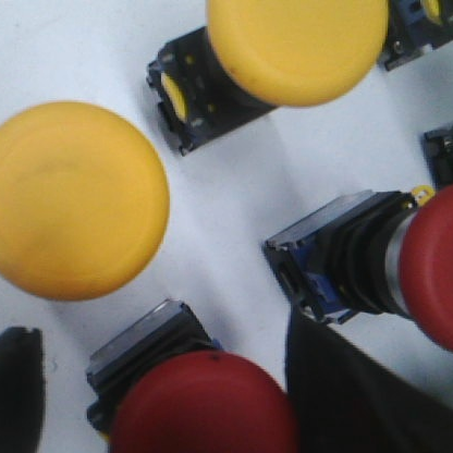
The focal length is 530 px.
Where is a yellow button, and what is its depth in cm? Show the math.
Pixel: (68, 193)
Edges: (68, 102), (68, 298)
Apparent span = 298 - 102 = 196 px
True span: about 3.7 cm
Depth = focal length * true span / apparent span = 530 * 3.7 / 196 = 10.0 cm
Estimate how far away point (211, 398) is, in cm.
10.4
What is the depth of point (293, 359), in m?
0.120
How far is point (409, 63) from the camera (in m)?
0.196
